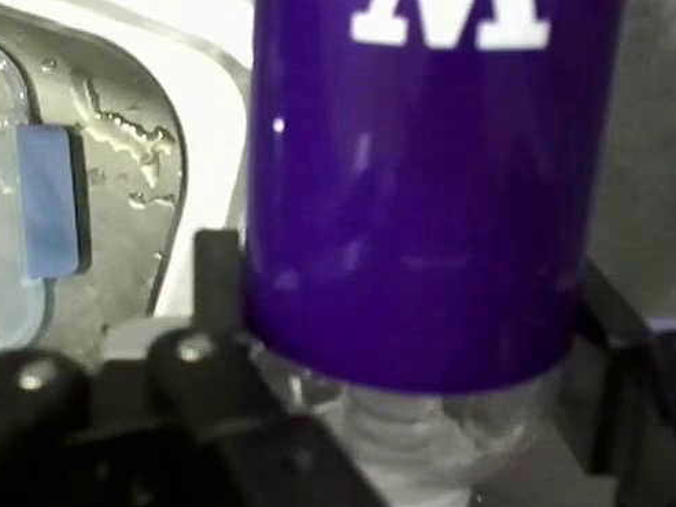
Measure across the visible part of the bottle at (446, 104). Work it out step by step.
True size ≈ 4.6 cm
Endpoints: (251, 97), (607, 110)
Apparent size = √((607 - 251)² + (110 - 97)²) = 356 px
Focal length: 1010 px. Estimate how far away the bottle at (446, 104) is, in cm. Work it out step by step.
Depth = focal length · true size / apparent size = 1010 · 4.6 / 356 = 13.1 cm
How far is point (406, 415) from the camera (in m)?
0.138
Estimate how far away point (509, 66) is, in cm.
11.9
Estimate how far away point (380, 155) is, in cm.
12.4
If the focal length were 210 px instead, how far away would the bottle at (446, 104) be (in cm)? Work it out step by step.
Depth = focal length · true size / apparent size = 210 · 4.6 / 356 = 2.7 cm
